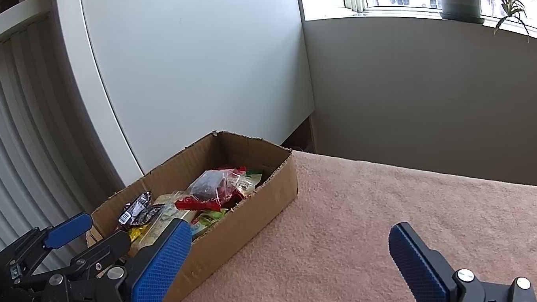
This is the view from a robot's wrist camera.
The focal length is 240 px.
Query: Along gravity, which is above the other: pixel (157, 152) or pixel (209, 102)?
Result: pixel (209, 102)
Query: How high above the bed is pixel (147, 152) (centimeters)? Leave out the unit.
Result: 6.9
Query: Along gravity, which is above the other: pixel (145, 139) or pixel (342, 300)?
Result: pixel (145, 139)
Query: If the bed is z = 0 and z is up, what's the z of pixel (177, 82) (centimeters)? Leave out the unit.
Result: 14.6
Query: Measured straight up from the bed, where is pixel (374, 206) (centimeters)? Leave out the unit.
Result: 0.0
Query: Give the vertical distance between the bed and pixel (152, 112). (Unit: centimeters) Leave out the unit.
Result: 12.1
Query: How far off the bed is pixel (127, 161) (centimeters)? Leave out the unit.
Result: 7.9
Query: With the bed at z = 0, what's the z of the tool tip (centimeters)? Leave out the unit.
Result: 11.7
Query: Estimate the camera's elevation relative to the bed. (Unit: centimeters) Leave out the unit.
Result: 21.7
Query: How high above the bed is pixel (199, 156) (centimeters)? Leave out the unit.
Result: 3.7
